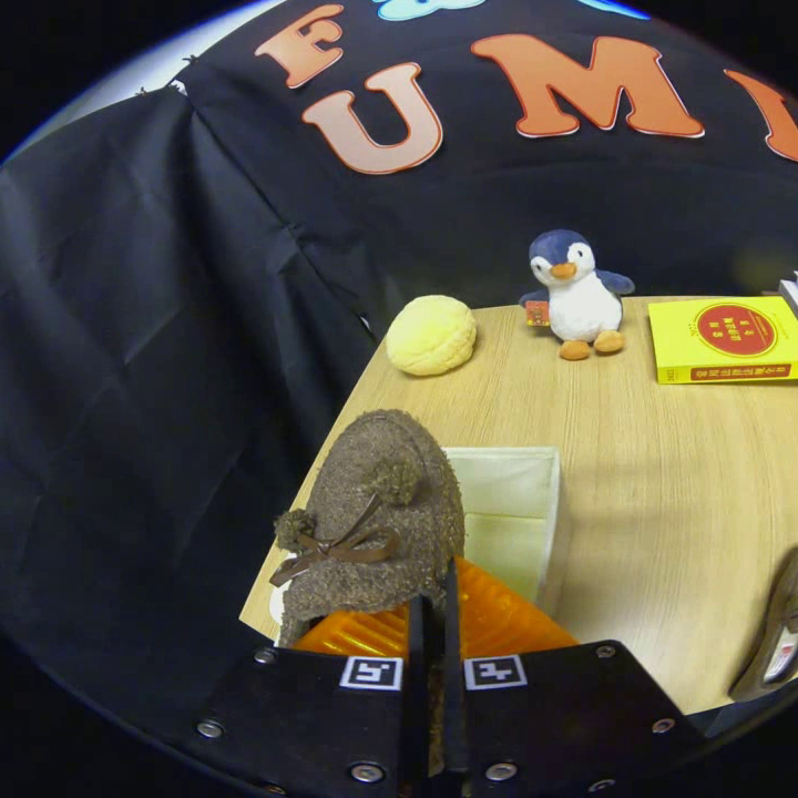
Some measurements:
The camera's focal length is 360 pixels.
For someone standing behind the camera and looking the same way, is the thick yellow book to their right or left?
(A) left (B) right
Answer: (B)
At a constant speed, which of the thick yellow book or the yellow ball-shaped plush would the camera reach sooner if heading straight for it?
(A) the thick yellow book (B) the yellow ball-shaped plush
Answer: (A)
Which direction should the yellow ball-shaped plush be pushed, away from the camera or toward the camera, so it ends up the same distance from the lens as the thick yellow book?
(A) toward the camera (B) away from the camera
Answer: (A)
After rotating the image a quarter turn to the right, would the plush penguin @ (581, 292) sit below or above the yellow ball-shaped plush?
(A) above (B) below
Answer: (B)
If the thick yellow book is the target, which direction of camera turn would correct the aim, right or left?
(A) left (B) right
Answer: (B)
Suppose someone pokes the plush penguin so it slides right in the picture; does it go away from the centre or toward the centre of the frame?
(A) away from the centre (B) toward the centre
Answer: (A)
